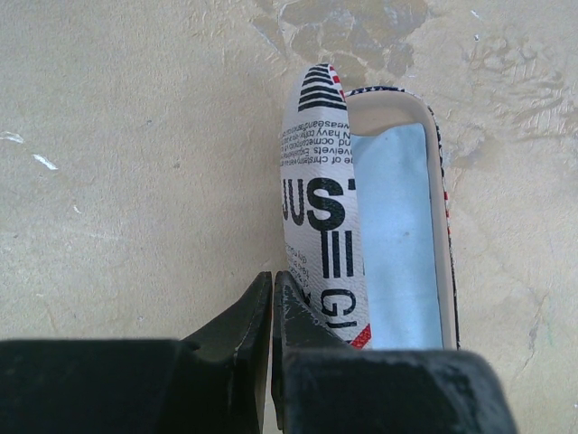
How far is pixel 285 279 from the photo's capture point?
12.8cm

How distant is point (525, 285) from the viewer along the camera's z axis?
21.7cm

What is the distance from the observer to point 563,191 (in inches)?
8.71

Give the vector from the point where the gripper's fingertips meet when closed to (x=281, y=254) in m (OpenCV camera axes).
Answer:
(0.002, -0.008, 0.028)

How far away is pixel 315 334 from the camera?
0.081 meters

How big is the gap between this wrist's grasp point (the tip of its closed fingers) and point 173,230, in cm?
5.3

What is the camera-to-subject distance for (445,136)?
0.197 metres

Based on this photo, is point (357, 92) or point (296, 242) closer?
point (296, 242)

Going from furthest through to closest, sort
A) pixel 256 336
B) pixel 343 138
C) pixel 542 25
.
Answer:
pixel 542 25 → pixel 343 138 → pixel 256 336

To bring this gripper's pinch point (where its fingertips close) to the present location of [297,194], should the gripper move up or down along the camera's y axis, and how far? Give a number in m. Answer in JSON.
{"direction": "up", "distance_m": 0.033}

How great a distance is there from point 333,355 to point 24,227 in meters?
0.165

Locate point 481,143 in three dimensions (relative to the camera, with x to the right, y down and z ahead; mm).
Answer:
(110, -45, 204)

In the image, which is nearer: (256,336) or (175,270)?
(256,336)

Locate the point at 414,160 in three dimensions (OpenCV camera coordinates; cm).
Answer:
(5.7, -2.8, 16.5)

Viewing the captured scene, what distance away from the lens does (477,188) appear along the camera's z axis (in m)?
0.204

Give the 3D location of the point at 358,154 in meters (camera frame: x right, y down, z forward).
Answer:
(0.030, -0.031, 0.164)

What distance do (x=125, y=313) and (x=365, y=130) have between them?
0.139 metres

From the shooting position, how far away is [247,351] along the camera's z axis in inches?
2.74

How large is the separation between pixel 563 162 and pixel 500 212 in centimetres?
5.7

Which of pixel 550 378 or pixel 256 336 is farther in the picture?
pixel 550 378

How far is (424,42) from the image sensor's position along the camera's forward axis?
0.627 ft

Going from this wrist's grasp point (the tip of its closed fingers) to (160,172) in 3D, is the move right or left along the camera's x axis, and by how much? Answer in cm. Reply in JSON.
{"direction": "left", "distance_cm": 5.3}

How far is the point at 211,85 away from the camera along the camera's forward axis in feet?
0.537

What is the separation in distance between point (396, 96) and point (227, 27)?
0.282 ft

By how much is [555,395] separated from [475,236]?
0.413ft

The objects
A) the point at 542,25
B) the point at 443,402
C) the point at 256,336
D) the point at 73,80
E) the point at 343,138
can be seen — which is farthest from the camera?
the point at 542,25

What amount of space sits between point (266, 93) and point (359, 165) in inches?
2.24
